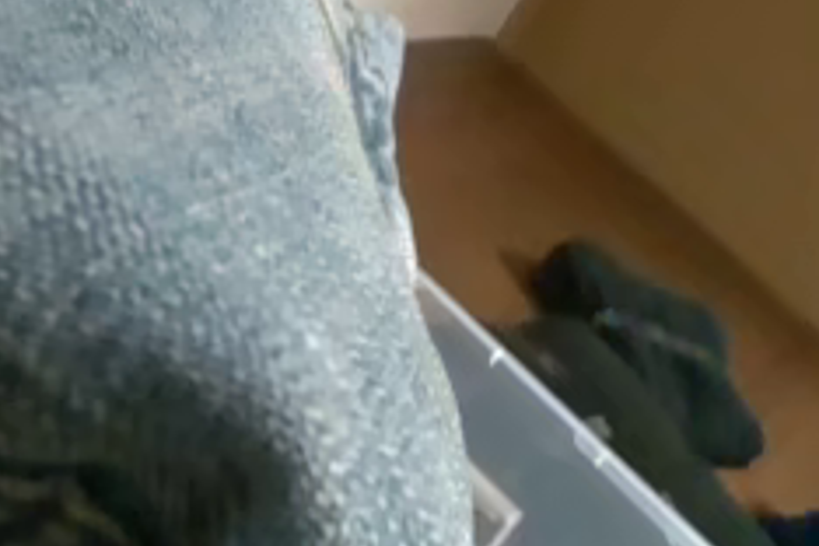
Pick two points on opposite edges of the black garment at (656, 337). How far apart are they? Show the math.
Physical size: about 17.4 cm
Edges: (558, 245), (762, 436)
Size in pixels = sqrt((762 - 558)^2 + (436 - 245)^2) = 279 px
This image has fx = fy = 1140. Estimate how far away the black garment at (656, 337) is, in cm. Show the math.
Distance from the camera = focal length * physical size / size in pixels = 1140 * 17.4 / 279 = 71.1 cm
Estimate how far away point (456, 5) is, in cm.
97.8
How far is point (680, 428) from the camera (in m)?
0.663
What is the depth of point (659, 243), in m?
0.924
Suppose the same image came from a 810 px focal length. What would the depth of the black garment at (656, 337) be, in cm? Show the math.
Distance from the camera = focal length * physical size / size in pixels = 810 * 17.4 / 279 = 50.5 cm
